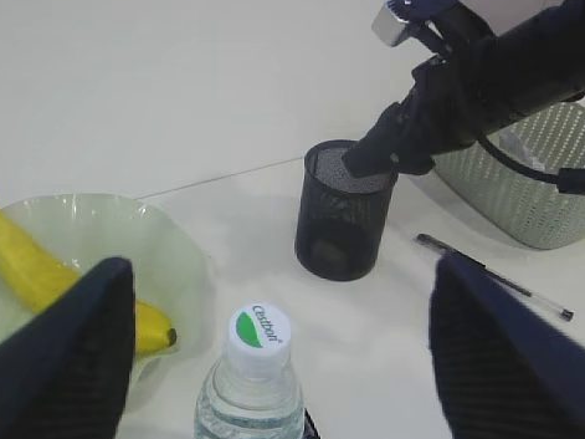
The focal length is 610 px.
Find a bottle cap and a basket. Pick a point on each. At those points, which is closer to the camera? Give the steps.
Bottle cap: at (258, 340), depth ~ 28.7 cm
Basket: at (564, 134), depth ~ 70.2 cm
Comparison: 28.7 < 70.2
Closer: bottle cap
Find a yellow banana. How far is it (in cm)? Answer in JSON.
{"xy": [31, 271], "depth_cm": 49.0}
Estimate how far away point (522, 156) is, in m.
0.61
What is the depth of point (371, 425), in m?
0.45
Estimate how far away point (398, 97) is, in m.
0.85
